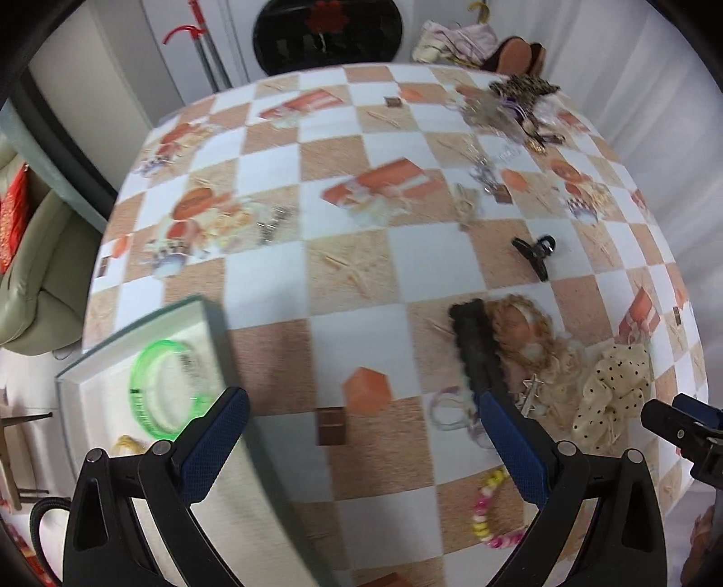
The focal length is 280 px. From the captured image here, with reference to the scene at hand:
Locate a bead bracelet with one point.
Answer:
(488, 515)

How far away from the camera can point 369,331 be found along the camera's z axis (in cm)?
18.8

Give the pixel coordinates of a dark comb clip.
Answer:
[475, 352]

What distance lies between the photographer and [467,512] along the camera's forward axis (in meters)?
0.15

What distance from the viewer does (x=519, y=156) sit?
25.1 cm

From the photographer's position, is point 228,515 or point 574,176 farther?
point 574,176

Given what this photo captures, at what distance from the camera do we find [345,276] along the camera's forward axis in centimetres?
20.1

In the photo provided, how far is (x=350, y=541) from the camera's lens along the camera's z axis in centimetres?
14.1

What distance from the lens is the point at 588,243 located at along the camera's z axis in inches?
8.46

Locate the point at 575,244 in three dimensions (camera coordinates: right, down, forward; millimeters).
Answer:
(210, -63, 213)

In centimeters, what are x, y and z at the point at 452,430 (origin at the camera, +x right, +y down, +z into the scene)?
(5.8, 8.1, 16.6)

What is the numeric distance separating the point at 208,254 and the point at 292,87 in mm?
275

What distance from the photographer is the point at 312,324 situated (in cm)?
19.0

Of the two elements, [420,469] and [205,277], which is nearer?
[420,469]

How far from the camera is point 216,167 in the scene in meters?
0.24

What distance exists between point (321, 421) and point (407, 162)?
23.5cm

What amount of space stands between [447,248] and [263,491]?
0.689 feet

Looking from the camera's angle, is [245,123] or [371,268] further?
[245,123]

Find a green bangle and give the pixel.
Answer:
(158, 389)

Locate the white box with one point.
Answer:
[91,375]

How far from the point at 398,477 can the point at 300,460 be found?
6.5 centimetres
